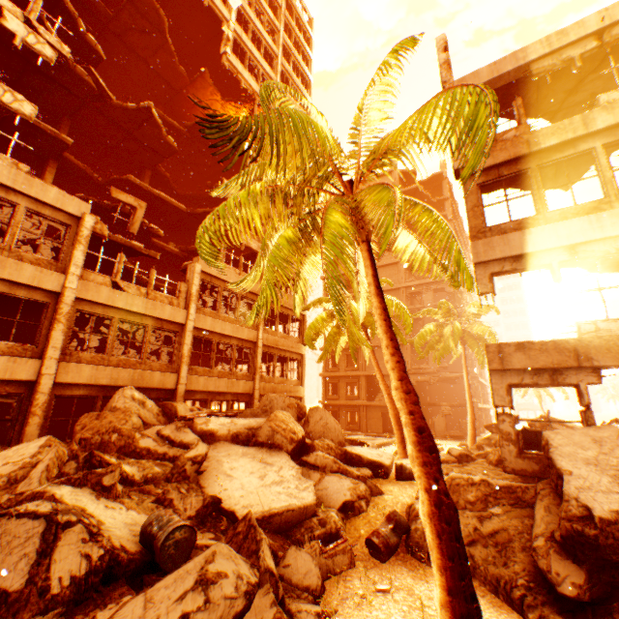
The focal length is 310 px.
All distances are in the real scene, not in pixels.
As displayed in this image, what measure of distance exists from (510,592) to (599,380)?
4885 millimetres

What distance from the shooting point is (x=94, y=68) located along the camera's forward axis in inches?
701

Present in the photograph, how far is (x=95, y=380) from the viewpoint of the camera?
11273 mm

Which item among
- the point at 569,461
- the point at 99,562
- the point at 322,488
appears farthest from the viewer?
the point at 322,488

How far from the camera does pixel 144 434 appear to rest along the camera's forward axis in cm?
827

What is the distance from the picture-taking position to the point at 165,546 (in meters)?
4.17

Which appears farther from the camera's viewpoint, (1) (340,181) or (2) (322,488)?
(2) (322,488)

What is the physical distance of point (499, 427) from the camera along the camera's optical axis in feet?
25.0

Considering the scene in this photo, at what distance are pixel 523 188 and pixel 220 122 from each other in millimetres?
11637

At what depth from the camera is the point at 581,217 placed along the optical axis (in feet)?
25.3

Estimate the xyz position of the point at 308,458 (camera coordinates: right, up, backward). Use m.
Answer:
(-0.04, -4.61, -9.54)

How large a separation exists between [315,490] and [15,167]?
13999 mm

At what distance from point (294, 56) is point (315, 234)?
100 feet

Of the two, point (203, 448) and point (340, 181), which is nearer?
point (340, 181)

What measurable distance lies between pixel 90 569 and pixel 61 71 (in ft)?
71.2

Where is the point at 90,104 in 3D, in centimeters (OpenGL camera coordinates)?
(-1241, 1159, -1753)

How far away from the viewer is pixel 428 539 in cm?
322

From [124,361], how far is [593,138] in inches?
659

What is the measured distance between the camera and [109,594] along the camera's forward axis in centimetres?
381

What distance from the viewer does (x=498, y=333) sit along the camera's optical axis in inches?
2537

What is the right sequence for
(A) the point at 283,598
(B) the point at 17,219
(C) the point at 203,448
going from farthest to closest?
1. (B) the point at 17,219
2. (C) the point at 203,448
3. (A) the point at 283,598

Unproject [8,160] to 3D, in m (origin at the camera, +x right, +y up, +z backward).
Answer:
(-9.89, 4.90, -10.16)
